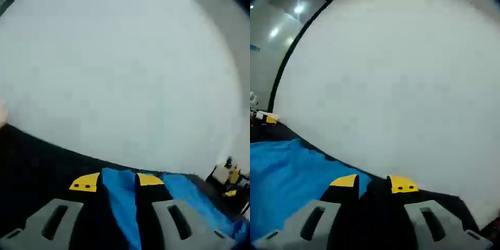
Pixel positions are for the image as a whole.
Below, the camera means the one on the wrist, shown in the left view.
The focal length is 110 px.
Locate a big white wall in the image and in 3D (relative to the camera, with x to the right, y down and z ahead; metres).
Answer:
[114,78], at (-0.026, -0.120, 0.265)

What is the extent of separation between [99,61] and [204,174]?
3.572 ft

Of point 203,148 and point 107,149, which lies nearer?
point 107,149

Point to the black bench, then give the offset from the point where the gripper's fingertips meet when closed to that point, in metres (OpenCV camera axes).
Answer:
[25,161], offset (-0.161, 0.014, 0.002)

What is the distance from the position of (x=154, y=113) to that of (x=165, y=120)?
0.192 ft

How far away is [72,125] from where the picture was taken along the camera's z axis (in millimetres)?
257

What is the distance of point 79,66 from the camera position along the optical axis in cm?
22.6

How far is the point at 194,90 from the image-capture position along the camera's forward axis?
1.260 feet

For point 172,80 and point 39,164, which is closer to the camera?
point 39,164

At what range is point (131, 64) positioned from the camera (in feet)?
0.891

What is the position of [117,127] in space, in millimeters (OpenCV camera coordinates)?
(-21, 8, 304)

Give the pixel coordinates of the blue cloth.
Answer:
[122, 205]

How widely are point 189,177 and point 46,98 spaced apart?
0.701m

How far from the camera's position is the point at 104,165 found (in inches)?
10.96

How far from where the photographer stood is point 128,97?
29.2 centimetres

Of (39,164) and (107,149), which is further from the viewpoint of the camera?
(107,149)

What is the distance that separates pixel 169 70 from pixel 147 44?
11.0cm

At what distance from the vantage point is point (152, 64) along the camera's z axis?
0.293 meters

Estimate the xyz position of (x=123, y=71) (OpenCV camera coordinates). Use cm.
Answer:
(-0.3, -14.1, 26.9)

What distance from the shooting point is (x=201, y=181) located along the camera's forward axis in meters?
0.498
